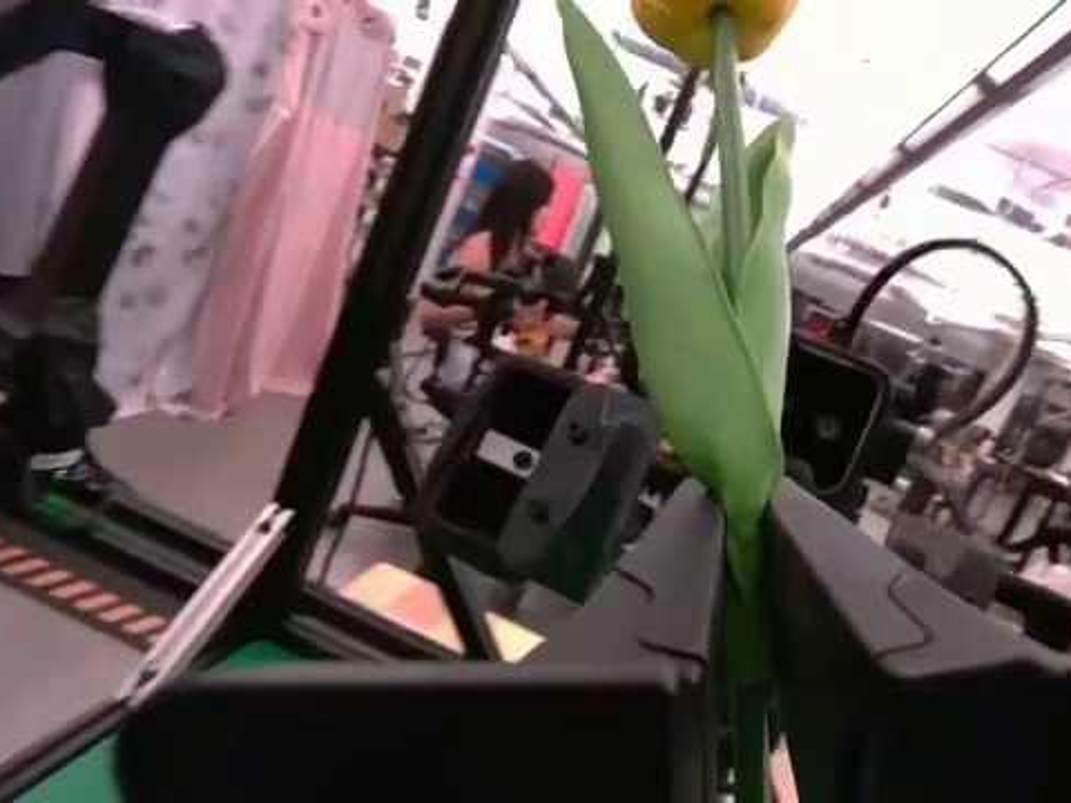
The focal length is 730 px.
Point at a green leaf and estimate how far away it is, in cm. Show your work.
Location: (697, 360)
Edges: (628, 306), (719, 269)
Apparent size = sqrt((719 - 628)**2 + (306 - 269)**2) = 98 px
Real size ~ 1.4 cm
Depth = focal length * real size / apparent size = 730 * 1.4 / 98 = 10.4 cm
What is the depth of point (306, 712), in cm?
3.5
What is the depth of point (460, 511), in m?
0.223
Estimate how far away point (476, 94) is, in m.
0.526
